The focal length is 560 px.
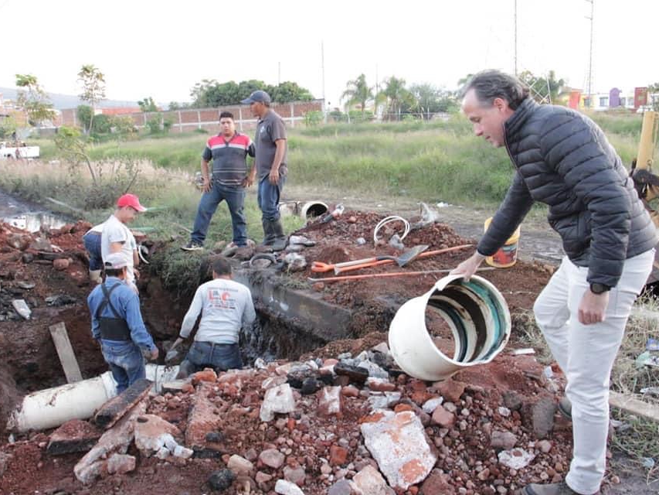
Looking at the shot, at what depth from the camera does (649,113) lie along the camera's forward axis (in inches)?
199

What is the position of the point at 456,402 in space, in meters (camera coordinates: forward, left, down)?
(2.98, -0.68, 0.83)

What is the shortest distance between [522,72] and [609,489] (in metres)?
15.2

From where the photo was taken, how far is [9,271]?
6781mm

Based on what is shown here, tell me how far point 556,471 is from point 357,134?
20347 millimetres

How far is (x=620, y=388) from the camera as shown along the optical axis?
3.31 meters

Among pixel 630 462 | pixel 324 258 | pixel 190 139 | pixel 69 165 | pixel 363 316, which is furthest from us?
pixel 190 139

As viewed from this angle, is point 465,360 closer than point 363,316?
Yes

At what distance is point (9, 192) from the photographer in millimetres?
17114

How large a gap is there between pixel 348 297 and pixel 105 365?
3.38 m

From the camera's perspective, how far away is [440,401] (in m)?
2.95

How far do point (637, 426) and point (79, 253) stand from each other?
666 centimetres

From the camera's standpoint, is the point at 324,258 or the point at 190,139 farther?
the point at 190,139

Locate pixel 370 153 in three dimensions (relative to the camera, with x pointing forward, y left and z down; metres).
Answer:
(17.12, -1.26, -2.88)

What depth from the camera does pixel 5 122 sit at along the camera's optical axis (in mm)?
23501

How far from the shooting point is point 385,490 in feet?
8.30

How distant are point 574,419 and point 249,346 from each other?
432cm

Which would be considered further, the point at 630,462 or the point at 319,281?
the point at 319,281

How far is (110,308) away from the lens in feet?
15.0

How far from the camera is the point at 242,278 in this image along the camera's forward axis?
621cm

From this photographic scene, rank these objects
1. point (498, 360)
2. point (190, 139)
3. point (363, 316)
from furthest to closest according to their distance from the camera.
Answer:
point (190, 139), point (363, 316), point (498, 360)

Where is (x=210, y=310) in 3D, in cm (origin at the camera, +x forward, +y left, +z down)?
(486, 104, 55)

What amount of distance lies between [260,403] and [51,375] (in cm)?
424
